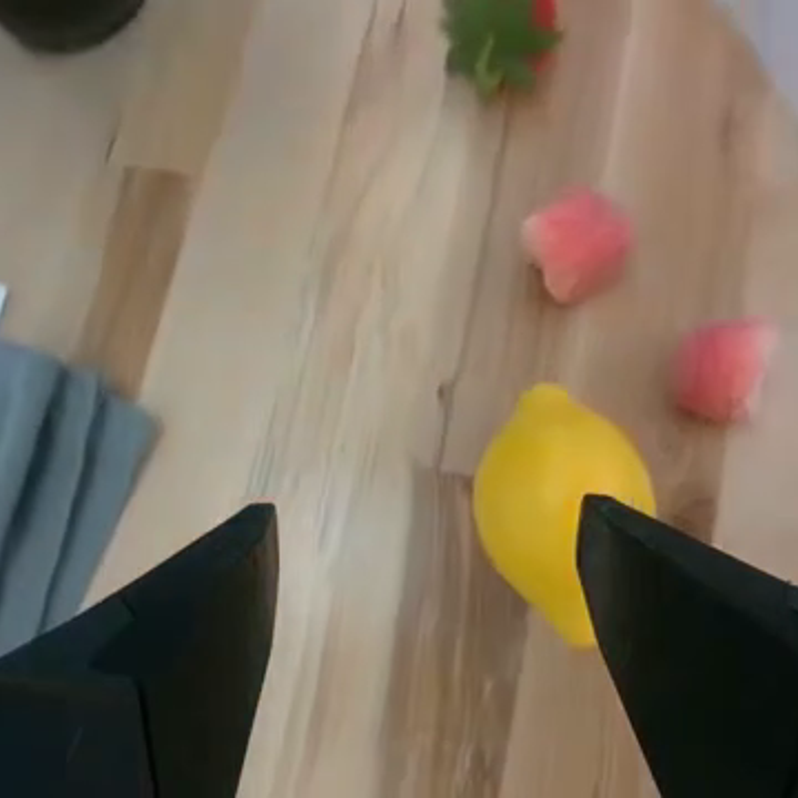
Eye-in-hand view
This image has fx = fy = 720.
Query: Is the gap between the gripper fingertips and the yellow toy lemon at most 50 millimetres, measured in a straight line? Return JSON.
Result: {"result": false}
Query: Relative to the yellow toy lemon at pixel (559,455), how far left/right, up/down and forward/back is the strawberry at pixel (499,32), using the camera's directions? I need it in mm. Use signs: + is right and down and forward. Return JSON.
Result: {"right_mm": -4, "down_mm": -124, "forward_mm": 48}
